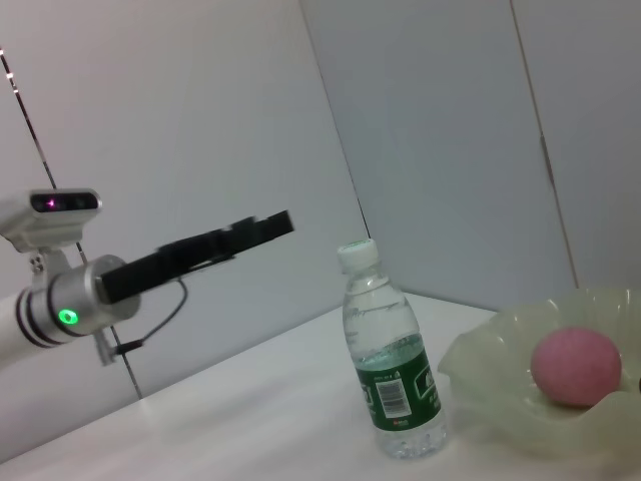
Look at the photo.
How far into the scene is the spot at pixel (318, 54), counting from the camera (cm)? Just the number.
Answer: 89.4
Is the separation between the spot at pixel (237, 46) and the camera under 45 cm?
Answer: nope
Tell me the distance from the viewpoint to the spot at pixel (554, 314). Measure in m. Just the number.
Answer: 0.568
